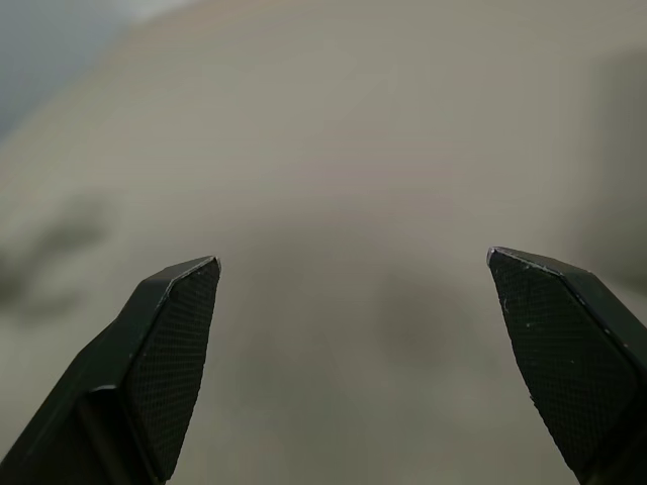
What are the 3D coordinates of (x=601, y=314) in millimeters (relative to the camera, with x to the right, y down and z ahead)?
(47, 12, 65)

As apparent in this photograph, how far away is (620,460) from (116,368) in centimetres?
7.6

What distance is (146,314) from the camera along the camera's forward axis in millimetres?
67

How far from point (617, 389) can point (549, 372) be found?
1.7 centimetres

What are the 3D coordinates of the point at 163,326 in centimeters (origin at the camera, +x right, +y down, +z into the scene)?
(-2.6, 1.4, 6.8)

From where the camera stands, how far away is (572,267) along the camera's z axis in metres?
0.078

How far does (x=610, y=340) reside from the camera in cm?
6.1

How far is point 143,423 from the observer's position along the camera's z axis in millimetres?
61

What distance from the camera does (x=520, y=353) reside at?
3.46 inches

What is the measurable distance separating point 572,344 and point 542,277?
0.55 inches

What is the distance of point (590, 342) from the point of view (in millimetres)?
65

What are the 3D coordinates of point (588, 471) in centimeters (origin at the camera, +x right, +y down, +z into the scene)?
(4.5, 3.8, 6.5)

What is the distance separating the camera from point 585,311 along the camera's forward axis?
0.066m

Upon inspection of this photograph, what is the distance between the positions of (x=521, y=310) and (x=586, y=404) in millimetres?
24

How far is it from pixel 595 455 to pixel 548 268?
3.2 cm

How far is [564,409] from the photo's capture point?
2.83 inches

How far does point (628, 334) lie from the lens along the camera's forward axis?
62mm
